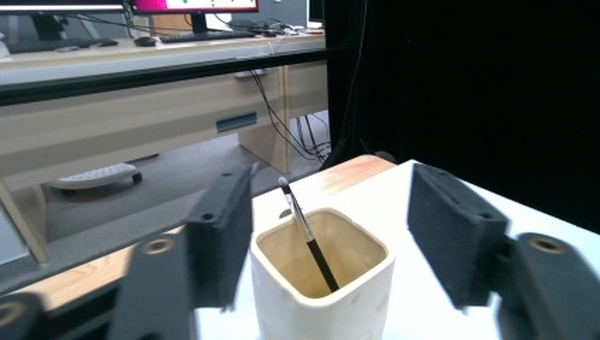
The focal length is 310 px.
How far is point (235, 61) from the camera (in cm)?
104.2
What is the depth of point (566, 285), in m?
0.053
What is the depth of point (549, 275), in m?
0.055
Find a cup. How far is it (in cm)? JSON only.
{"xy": [303, 312], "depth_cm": 17.3}
